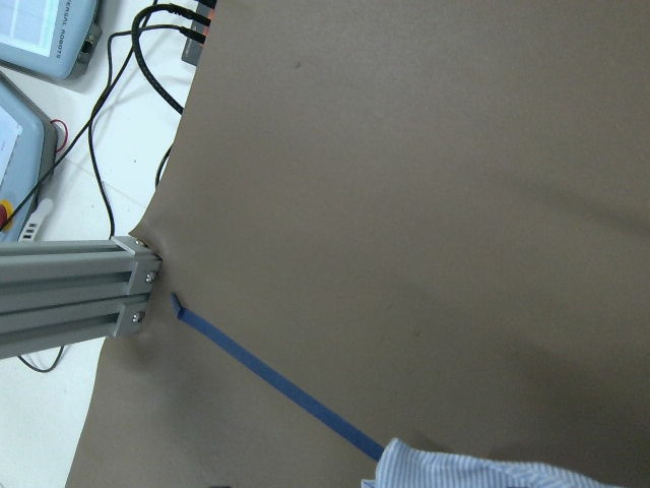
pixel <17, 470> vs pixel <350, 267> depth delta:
0.35 m
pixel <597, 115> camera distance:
0.21 m
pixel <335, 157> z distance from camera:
0.28 m
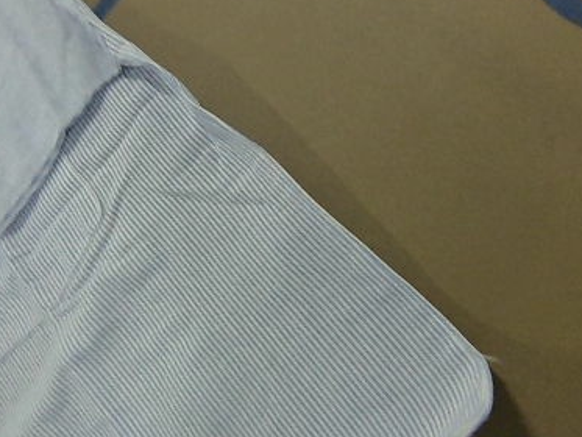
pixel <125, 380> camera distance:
0.35 m
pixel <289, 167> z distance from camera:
0.33 m
